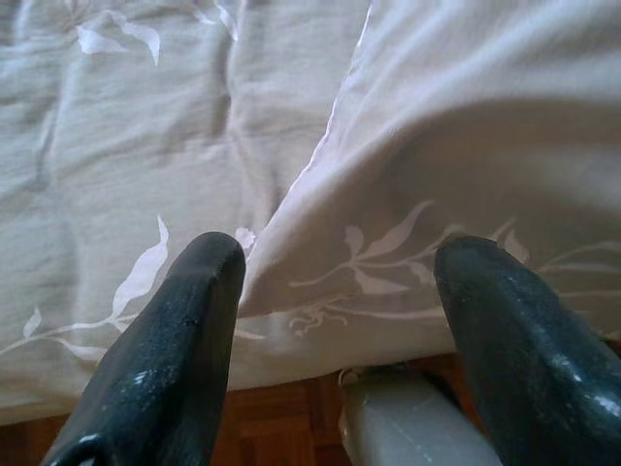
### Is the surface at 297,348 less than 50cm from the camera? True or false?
true

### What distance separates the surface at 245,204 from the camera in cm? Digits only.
26.4

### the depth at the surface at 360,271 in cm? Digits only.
20.0

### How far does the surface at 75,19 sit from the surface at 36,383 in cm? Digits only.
26.5

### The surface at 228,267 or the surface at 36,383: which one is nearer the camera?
surface at 228,267

